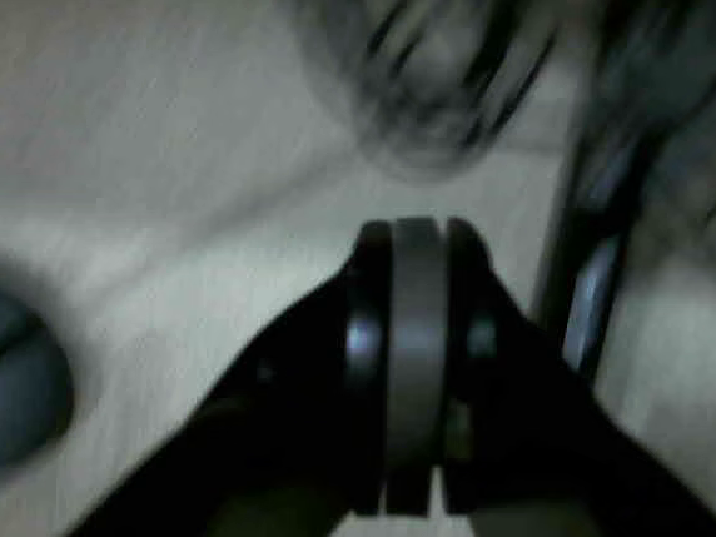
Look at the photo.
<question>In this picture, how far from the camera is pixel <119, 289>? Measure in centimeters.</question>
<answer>26.2</answer>
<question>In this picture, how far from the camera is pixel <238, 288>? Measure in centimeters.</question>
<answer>25.9</answer>
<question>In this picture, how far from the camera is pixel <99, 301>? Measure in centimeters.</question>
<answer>26.4</answer>
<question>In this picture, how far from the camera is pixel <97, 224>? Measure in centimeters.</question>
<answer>25.7</answer>
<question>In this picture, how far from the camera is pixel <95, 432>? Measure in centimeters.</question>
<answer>27.7</answer>
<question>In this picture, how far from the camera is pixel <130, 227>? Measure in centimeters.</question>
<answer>25.6</answer>
